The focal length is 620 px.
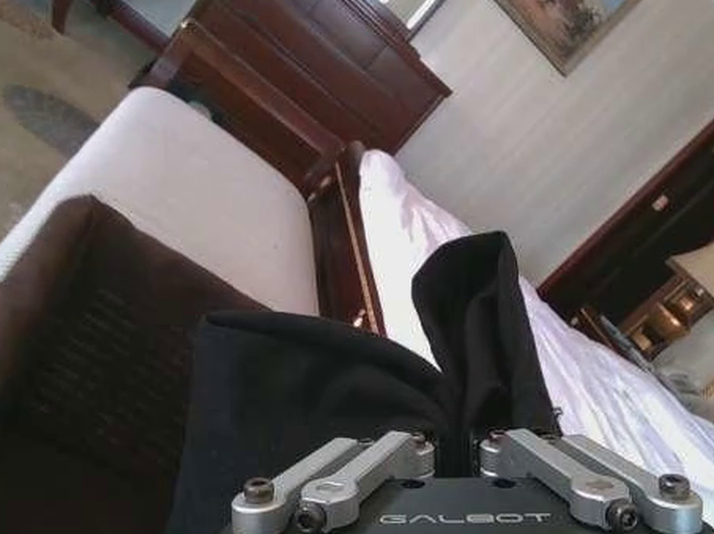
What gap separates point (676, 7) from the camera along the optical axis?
3.442 meters

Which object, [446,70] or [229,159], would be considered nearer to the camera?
[229,159]

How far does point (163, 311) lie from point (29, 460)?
165 millimetres

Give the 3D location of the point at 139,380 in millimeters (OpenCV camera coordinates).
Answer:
(-163, 86, 483)

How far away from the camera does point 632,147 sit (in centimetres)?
381.0

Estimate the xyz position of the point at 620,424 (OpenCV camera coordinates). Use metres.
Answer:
(0.581, 0.348, 1.319)

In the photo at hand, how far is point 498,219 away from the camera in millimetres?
3962

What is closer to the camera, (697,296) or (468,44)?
(697,296)

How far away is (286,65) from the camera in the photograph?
2934 mm

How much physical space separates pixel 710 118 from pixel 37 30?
3663 mm

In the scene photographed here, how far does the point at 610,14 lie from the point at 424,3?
3.554ft

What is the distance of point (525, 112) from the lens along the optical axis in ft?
12.013

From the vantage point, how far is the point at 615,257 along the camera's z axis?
399.6cm

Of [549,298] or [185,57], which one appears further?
[549,298]

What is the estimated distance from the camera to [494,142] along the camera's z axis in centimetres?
373.1

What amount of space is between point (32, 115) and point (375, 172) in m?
1.098

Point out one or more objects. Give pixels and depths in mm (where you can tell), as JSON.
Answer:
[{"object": "basket wall", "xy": [48, 355], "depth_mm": 463}, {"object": "bench", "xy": [196, 196], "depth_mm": 1149}, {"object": "black T-shirt", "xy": [377, 367]}]

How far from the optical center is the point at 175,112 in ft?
4.583
